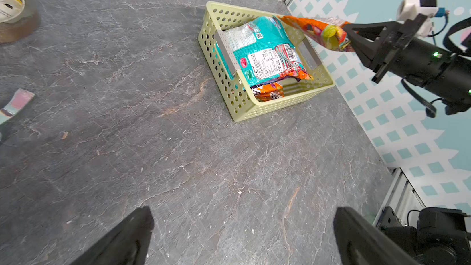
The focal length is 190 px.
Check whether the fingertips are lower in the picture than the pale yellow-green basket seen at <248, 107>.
Yes.
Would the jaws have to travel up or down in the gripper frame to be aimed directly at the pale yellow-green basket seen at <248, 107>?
Down.
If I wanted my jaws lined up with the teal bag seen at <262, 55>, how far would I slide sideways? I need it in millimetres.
43 millimeters to the right.
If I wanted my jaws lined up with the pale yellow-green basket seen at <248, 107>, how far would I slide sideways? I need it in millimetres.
14 millimeters to the right.
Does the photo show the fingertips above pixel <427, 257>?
Yes.
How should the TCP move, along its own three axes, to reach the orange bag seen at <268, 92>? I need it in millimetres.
63 millimeters to the right, 66 millimeters down and 326 millimeters forward.
